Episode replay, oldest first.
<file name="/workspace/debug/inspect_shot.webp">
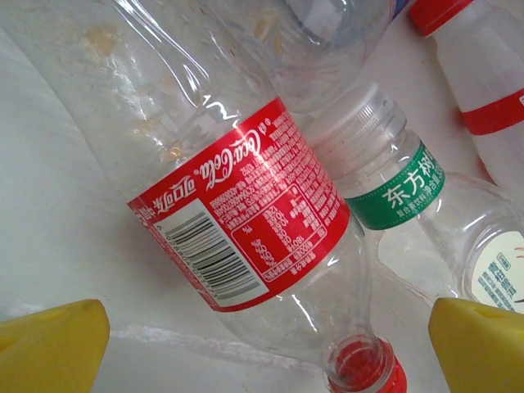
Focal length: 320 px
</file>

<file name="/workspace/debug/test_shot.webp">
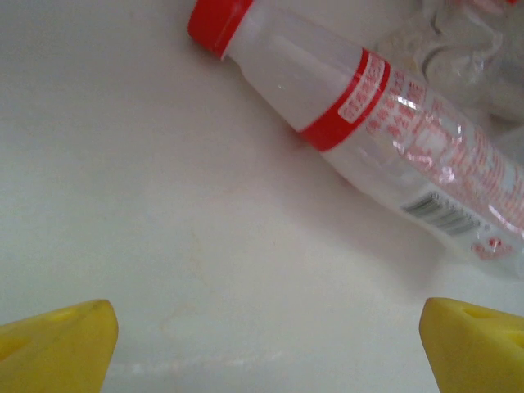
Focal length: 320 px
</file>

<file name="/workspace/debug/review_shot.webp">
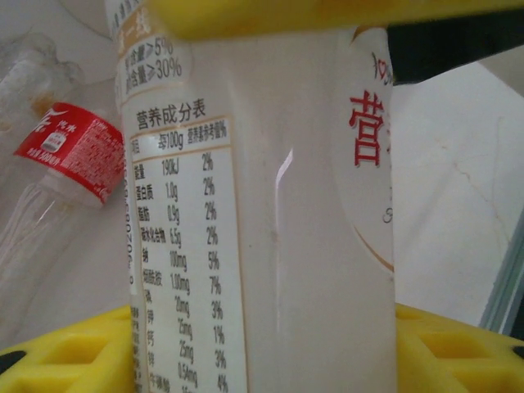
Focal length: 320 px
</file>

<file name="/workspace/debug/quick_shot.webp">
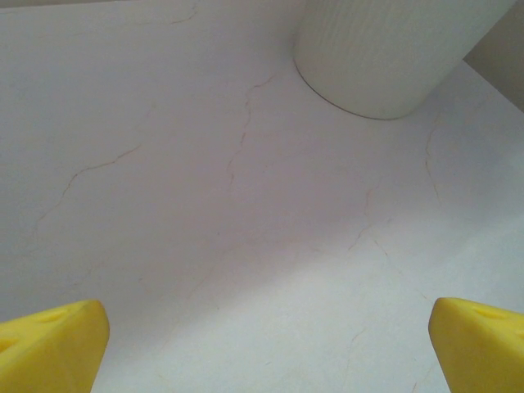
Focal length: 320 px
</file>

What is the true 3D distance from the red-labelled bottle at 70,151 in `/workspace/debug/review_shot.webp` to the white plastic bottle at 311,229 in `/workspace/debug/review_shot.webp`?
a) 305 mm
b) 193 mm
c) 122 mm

b

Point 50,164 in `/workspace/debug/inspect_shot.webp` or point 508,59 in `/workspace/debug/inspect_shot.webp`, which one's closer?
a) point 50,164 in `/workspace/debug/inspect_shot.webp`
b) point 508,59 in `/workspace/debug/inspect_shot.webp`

a

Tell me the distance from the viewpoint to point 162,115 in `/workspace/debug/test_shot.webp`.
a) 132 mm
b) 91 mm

a

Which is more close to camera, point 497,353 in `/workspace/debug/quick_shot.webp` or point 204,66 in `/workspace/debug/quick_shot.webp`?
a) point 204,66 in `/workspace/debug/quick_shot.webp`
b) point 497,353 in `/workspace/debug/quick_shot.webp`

b

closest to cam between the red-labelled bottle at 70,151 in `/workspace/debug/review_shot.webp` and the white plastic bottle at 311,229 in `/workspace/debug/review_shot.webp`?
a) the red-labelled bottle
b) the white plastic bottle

b

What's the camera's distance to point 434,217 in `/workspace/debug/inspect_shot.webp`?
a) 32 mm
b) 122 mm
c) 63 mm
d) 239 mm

b

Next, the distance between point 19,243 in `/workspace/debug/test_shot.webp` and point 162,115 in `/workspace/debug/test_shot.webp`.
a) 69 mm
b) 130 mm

a

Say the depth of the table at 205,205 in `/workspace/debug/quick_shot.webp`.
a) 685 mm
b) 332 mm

b

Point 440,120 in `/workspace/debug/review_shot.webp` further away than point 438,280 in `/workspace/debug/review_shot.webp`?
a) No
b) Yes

b

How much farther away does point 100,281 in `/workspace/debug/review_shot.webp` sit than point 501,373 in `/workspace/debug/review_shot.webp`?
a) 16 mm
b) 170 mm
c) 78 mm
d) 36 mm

b

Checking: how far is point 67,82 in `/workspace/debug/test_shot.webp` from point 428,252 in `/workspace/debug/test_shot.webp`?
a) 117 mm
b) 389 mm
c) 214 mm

c

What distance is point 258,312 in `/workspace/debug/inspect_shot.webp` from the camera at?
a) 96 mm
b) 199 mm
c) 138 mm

a

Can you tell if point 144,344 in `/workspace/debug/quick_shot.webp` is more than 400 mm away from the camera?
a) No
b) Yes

a

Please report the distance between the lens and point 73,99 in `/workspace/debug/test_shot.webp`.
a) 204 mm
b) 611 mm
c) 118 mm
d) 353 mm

c

